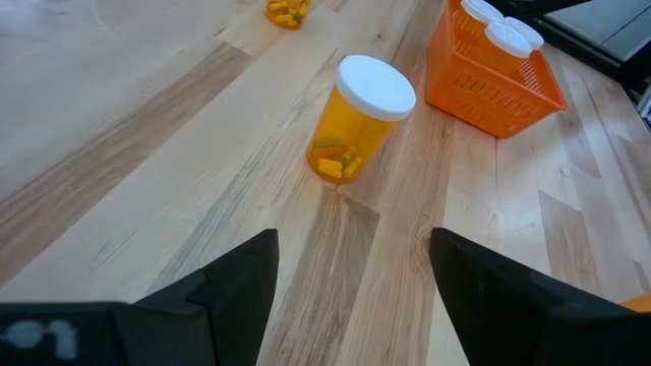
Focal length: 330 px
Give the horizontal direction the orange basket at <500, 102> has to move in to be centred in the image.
Left
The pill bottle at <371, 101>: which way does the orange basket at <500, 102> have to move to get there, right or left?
Left
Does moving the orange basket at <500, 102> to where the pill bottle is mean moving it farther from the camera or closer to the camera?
Closer
